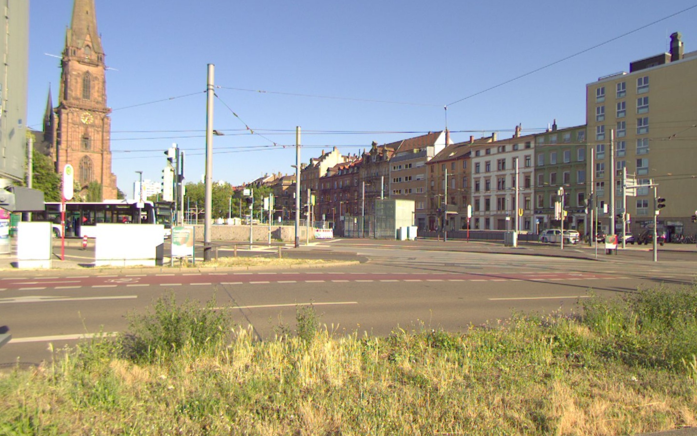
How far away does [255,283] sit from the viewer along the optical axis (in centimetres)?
1084

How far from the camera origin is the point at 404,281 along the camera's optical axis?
11954 millimetres

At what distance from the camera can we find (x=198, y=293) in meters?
9.41

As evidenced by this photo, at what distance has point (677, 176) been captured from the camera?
62.1 m

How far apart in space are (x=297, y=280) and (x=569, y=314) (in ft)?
19.8

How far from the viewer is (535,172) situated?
80.4 metres

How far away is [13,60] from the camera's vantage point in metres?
3.65

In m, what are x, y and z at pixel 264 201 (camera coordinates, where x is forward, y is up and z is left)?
(30.82, 1.03, 5.47)

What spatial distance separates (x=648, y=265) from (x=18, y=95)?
21170 mm

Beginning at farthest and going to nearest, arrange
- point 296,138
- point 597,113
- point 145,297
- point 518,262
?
point 597,113 → point 296,138 → point 518,262 → point 145,297

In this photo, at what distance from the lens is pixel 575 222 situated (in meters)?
74.3

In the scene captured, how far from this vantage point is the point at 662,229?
63567 mm

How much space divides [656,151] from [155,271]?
70.0 m

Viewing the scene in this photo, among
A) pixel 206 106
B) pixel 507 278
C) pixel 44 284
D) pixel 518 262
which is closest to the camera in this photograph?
pixel 44 284

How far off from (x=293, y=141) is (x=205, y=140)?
11539 mm

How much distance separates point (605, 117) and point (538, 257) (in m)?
57.2

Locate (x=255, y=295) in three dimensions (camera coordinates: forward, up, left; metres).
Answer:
(9.27, -1.46, 1.83)

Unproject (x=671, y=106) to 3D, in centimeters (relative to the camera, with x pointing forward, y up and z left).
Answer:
(6238, 1395, -4199)

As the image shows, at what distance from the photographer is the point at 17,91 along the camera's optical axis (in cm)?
380

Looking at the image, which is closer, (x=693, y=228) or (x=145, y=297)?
(x=145, y=297)

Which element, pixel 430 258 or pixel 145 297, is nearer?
pixel 145 297

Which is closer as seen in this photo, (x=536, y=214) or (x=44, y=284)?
(x=44, y=284)

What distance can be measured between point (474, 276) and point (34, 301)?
35.2 feet
